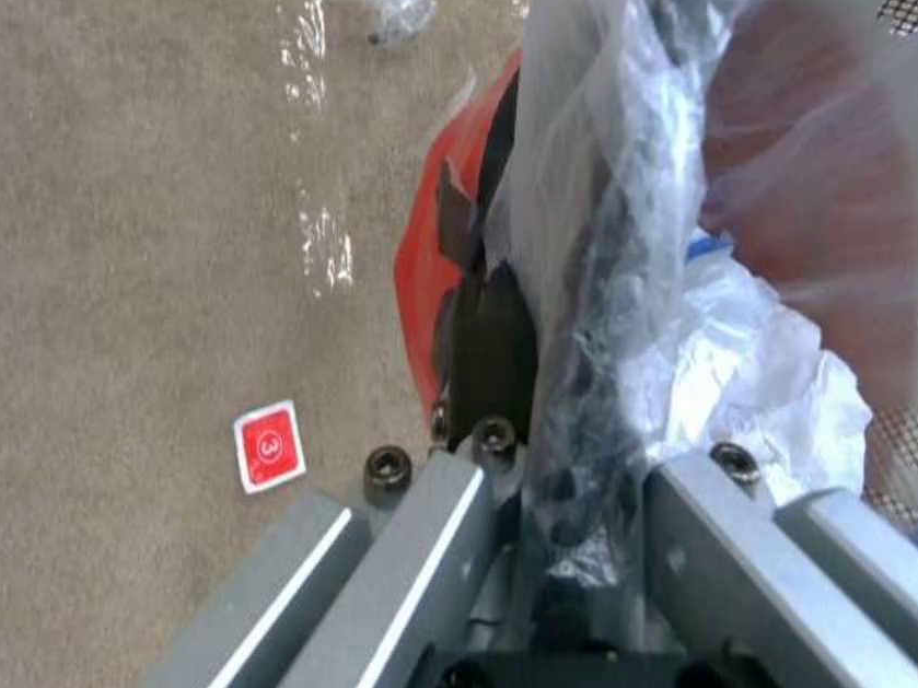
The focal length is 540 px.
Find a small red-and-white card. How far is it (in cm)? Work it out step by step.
Position in the image: (268, 431)
Opposite edges: (238, 453), (300, 441)
Size in pixels = √((300 − 238)² + (453 − 441)²) = 63 px
Actual size ≈ 5.0 cm
Depth = focal length × actual size / size in pixels = 540 × 5.0 / 63 = 42.9 cm
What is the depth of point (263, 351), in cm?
45.9
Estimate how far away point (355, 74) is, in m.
0.52
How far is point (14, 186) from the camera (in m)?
0.41
